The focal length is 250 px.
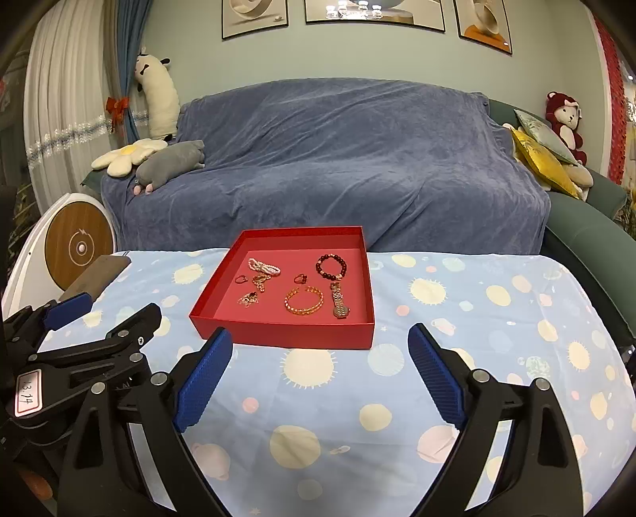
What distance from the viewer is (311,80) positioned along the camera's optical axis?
120.6cm

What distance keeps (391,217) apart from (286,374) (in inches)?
27.76

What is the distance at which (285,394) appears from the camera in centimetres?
24.6

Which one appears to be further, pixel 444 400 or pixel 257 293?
pixel 257 293

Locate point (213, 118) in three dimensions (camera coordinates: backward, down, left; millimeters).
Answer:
(-1290, -898, 680)

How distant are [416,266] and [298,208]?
54.7 centimetres

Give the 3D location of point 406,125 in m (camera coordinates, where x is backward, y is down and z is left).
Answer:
(-1.097, -0.696, -0.463)

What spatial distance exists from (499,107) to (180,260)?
6.287 feet

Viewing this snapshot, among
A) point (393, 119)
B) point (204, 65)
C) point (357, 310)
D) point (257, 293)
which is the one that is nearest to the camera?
point (357, 310)

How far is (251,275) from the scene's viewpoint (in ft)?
1.426

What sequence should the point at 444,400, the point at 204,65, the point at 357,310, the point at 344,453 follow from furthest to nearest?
the point at 204,65 → the point at 357,310 → the point at 344,453 → the point at 444,400

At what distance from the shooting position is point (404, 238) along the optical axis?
855 millimetres

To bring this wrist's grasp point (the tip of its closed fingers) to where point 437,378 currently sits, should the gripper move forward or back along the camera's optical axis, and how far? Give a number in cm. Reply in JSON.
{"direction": "back", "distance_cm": 5.2}

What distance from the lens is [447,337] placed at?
0.291m

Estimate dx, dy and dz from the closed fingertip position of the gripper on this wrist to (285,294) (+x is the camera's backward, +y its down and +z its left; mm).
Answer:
(-259, 23, 54)

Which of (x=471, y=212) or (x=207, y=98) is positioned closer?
(x=471, y=212)

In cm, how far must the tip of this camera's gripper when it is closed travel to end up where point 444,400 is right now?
7.6

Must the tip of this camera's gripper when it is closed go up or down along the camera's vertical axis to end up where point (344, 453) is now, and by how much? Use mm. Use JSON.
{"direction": "down", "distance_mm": 156}

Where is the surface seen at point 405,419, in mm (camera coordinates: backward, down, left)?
(-208, 173, -93)

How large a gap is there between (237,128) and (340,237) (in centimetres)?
121.0

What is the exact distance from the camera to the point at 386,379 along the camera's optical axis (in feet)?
0.833

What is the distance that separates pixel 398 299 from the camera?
36.4 centimetres

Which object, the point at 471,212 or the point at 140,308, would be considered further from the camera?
the point at 471,212

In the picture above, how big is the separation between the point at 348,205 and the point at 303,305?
0.563m

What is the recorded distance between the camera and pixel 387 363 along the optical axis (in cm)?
27.3

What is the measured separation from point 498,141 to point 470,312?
1315 mm

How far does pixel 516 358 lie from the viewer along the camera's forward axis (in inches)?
9.33
